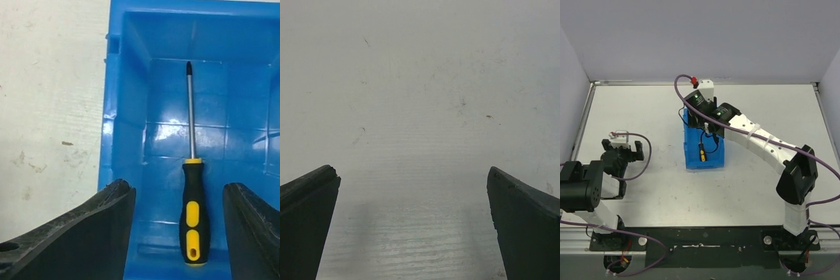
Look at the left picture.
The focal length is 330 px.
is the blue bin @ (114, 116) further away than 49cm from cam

nope

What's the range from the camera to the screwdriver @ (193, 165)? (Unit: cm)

~32.5cm

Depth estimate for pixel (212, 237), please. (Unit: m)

~0.332m

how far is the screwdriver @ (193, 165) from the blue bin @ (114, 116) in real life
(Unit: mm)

~117mm

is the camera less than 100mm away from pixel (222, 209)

nope

